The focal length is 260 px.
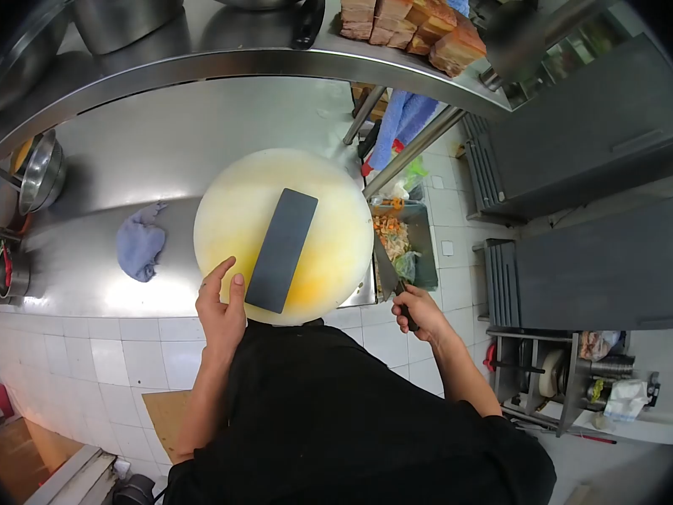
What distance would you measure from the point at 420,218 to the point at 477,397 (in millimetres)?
763

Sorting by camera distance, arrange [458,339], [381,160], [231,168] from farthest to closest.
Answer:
1. [381,160]
2. [231,168]
3. [458,339]

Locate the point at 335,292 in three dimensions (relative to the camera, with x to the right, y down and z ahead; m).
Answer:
(-0.001, 0.077, 0.504)

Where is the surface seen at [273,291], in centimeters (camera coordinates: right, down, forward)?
(-11.1, 6.8, 43.9)

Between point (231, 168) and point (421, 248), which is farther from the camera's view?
point (421, 248)

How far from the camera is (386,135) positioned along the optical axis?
517 mm

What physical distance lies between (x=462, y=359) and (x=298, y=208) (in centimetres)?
40.4

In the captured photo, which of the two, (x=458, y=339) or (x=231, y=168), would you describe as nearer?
(x=458, y=339)

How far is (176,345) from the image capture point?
1.136 meters

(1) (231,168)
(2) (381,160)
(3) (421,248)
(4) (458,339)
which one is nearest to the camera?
(4) (458,339)

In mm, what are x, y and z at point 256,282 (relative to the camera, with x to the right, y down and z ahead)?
(-141, 51, 437)

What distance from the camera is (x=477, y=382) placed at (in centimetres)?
35.7

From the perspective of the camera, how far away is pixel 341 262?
0.510 metres

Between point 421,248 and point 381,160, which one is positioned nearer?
point 381,160

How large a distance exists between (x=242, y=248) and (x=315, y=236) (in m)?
0.143

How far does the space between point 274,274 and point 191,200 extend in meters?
0.307

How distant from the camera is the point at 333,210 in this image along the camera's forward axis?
51.6 centimetres

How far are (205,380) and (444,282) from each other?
5.240 feet

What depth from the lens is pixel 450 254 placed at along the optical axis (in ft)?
5.440

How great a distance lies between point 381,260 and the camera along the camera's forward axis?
594 mm

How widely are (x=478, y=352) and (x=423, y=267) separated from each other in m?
1.091

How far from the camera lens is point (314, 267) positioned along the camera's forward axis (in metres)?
0.494

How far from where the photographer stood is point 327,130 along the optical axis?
67.2 centimetres
